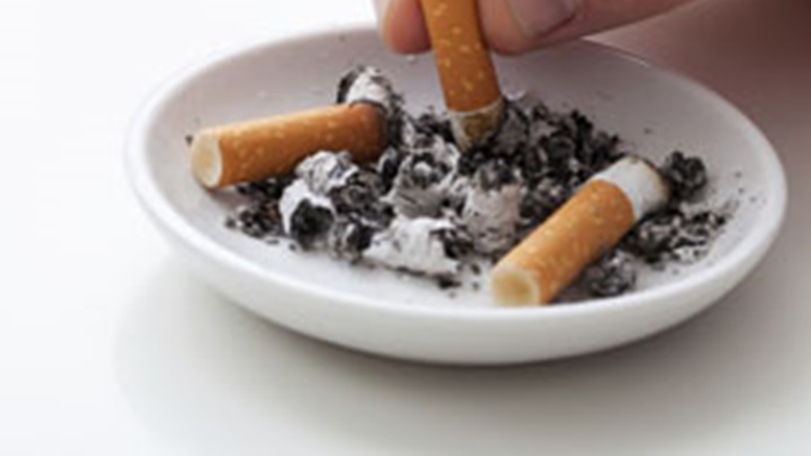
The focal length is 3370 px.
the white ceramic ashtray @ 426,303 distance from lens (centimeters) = 45.5
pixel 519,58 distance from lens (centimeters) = 51.9
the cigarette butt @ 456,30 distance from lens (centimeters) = 49.2
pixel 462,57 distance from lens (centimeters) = 49.3
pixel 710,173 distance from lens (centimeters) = 49.6
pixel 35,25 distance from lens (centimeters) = 53.5
